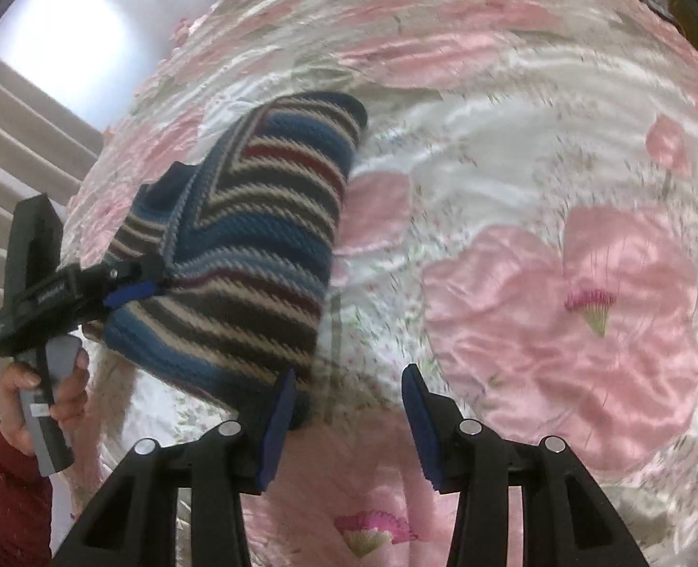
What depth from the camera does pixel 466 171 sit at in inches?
8.49

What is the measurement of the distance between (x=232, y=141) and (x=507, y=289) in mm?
246

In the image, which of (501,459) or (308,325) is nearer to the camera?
(501,459)

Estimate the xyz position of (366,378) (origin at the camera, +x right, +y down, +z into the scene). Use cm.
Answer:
(1.1, 6.1, 18.5)

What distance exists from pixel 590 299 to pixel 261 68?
562 mm

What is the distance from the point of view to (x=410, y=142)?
0.249m

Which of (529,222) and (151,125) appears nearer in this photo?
(529,222)

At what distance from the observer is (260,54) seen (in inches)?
17.02

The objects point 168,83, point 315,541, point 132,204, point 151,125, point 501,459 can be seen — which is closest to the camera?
point 501,459

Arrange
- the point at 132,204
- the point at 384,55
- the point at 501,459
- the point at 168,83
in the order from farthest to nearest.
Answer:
the point at 168,83 → the point at 132,204 → the point at 384,55 → the point at 501,459

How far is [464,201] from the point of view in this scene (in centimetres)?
20.8

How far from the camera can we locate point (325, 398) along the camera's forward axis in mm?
189

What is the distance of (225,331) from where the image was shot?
161 mm

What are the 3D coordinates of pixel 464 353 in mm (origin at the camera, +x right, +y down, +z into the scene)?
(70, 42, 167)

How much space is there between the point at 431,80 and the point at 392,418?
1.079 feet

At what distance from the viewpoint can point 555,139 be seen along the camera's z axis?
0.601 feet

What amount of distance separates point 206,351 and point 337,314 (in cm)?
9.5

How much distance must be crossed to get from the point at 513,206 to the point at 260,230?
179mm

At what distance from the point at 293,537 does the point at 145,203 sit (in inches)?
16.07

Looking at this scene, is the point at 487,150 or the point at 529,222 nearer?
the point at 529,222

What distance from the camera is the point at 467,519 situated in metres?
0.045

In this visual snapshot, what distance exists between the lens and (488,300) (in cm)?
17.5

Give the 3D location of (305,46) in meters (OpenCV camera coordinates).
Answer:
(-0.073, -0.414, 0.389)
